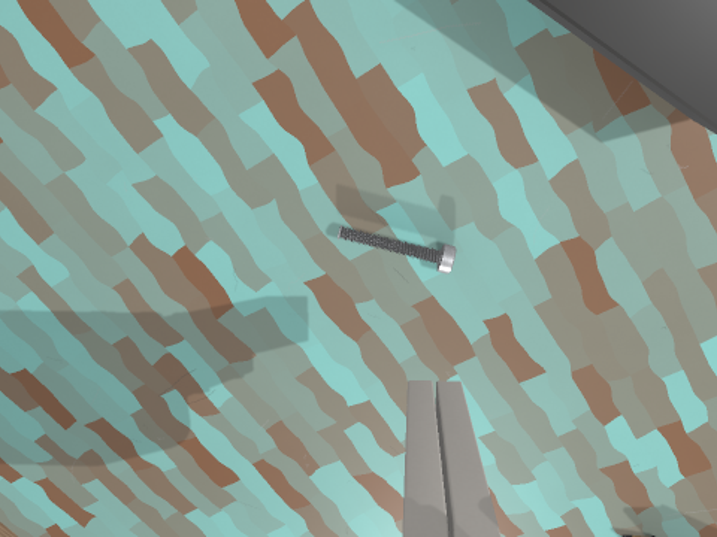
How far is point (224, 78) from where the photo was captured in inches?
7.32

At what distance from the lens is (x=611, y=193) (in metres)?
0.189

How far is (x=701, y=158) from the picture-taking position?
181mm

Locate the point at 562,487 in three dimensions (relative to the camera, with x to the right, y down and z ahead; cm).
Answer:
(8.3, 8.9, 24.5)

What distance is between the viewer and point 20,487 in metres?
0.275

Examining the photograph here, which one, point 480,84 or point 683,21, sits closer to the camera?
point 683,21

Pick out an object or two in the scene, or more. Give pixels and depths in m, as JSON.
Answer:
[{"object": "bolt", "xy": [404, 248], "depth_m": 0.198}]

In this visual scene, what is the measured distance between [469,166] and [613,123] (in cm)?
4.4

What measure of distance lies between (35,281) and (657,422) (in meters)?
0.235

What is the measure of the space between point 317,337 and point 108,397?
0.295 ft

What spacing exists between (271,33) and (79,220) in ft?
0.303

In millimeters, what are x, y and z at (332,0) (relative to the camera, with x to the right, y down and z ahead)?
(-7, -75, 173)

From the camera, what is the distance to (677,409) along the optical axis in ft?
0.730

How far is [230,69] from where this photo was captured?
0.185 metres

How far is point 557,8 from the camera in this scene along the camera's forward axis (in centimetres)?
13.1

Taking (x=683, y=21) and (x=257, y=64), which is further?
(x=257, y=64)

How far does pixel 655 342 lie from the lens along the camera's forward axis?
0.211 m
